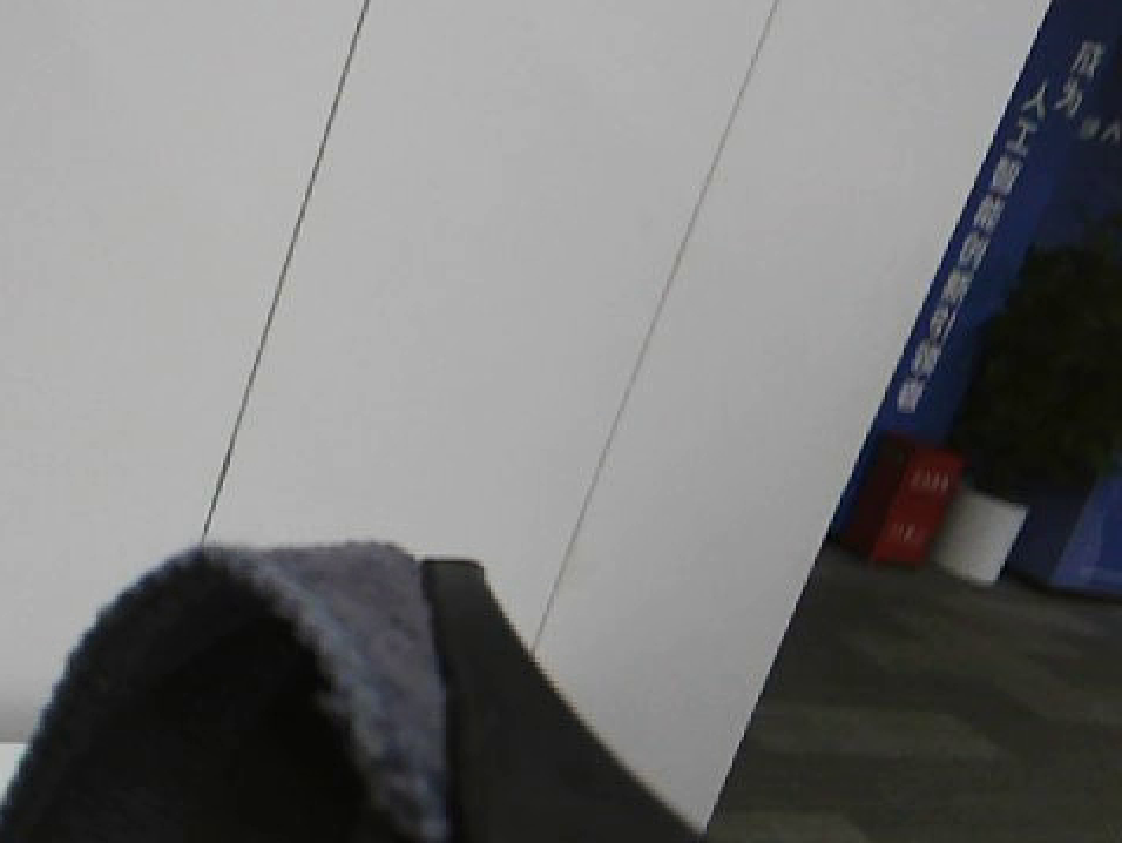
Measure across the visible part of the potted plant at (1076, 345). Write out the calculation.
Real size ≈ 147.8 cm
Endpoints: (1013, 546), (1117, 219)
Size in the image = √((1117 − 1013)² + (546 − 219)²) = 343 px
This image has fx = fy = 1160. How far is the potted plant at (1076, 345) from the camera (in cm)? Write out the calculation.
Distance = focal length × real size ÷ size in the image = 1160 × 147.8 ÷ 343 = 499.8 cm
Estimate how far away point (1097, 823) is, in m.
3.096
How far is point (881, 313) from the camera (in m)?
1.275
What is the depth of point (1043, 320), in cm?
497.9
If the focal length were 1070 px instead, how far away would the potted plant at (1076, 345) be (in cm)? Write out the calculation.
Distance = focal length × real size ÷ size in the image = 1070 × 147.8 ÷ 343 = 461.1 cm
